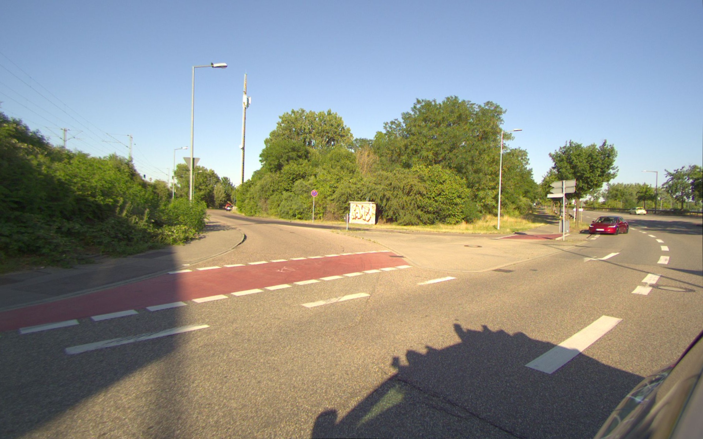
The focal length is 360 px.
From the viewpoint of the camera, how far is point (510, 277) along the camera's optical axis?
28.6 ft

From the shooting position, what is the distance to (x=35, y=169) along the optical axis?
10133mm

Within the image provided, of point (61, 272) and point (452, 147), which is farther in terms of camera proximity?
point (452, 147)

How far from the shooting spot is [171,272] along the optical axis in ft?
26.9

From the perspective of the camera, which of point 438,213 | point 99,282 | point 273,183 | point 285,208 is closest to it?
point 99,282

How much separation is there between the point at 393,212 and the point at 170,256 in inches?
1020

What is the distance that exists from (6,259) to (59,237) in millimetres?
1766

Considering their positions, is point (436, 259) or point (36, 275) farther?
point (436, 259)

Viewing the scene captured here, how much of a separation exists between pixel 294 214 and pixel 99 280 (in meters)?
31.8

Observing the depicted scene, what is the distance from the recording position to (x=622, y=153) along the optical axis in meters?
32.3

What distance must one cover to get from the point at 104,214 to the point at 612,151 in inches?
1495

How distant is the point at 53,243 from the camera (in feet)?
26.9

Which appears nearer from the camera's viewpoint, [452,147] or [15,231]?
[15,231]

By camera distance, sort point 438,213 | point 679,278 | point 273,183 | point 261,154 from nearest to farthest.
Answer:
point 679,278
point 438,213
point 273,183
point 261,154

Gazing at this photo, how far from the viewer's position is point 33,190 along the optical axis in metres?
9.55

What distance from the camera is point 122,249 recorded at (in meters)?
10.1

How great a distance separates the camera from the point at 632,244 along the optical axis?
17.9 metres

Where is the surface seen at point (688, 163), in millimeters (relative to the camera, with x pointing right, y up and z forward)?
(62761, 9133, 66793)

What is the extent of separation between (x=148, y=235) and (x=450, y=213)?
27.8 meters

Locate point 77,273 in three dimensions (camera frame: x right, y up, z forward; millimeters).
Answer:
(-5629, -1173, 7594)

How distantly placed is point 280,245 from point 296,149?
1419 inches

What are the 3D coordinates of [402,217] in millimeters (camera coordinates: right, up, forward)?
(5141, -194, 33666)

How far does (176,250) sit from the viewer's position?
11.2 m
